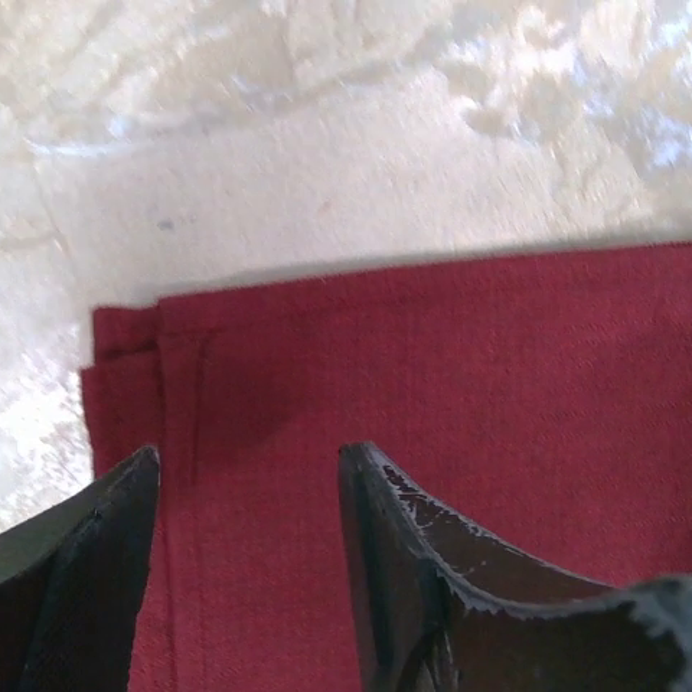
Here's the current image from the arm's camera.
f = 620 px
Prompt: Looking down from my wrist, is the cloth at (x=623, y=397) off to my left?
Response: no

